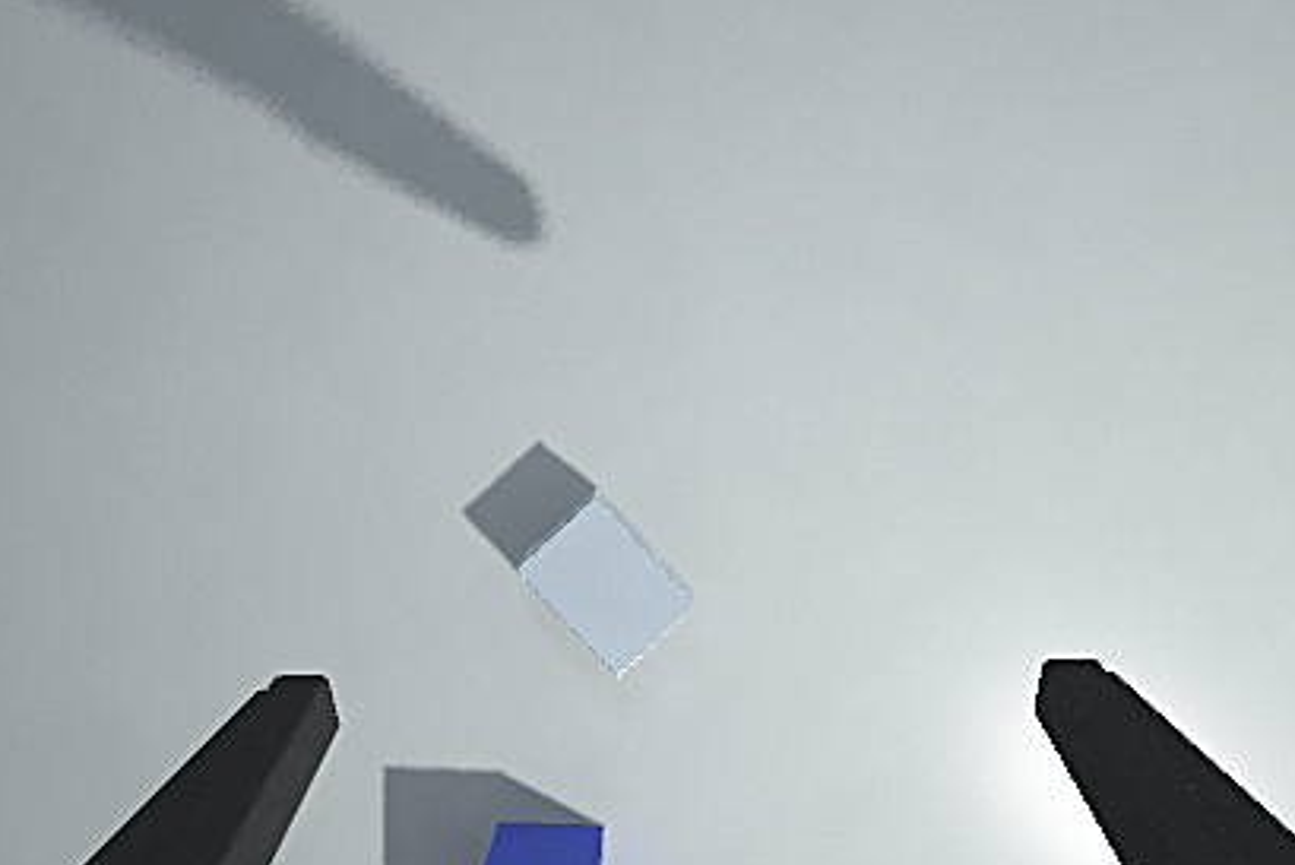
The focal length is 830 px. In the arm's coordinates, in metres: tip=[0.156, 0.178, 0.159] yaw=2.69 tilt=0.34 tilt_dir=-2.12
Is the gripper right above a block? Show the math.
Block: at (606, 581)
Going straight down, the gripper lands at: (668, 556)
Error right in the picture ≈ -0.015 m
Error up in the picture ≈ -0.003 m
Picture right, in the arm's axes = (cos(yaw), sin(yaw)) = (cos(2.69), sin(2.69)) = (-0.900, 0.436)
Picture up, in the arm's axes = (-sin(yaw), cos(yaw)) = (-0.436, -0.900)
Move = error right * picture right + error up * picture up = -0.015 * (-0.900, 0.436) + (-0.003) * (-0.436, -0.900) = (0.015, -0.004) m
New position = tip + move = (0.156, 0.178) + (0.015, -0.004) = (0.171, 0.174) m
Distance to move = sqrt(0.015^2 + (-0.004)^2) = 0.016 m
Lined up (within 0.02 m)? 0.016 < 0.02, so yes
